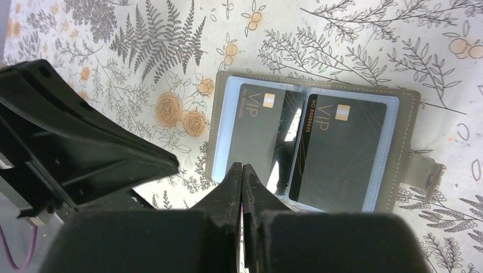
If an outpainting tool extended the scene outward past the dark card at pixel (343,120), away from the grey credit card marked VIP at pixel (260,99), which border would grow, left or right? Right
If the image were spun a whole turn in its own plane, would the dark card at pixel (343,120) lie to the left or right of the grey credit card marked VIP at pixel (260,99)? Right
Sorting detections by x descending, would the card holder at pixel (393,173) come before or after an object sitting exactly at the image centre? Before
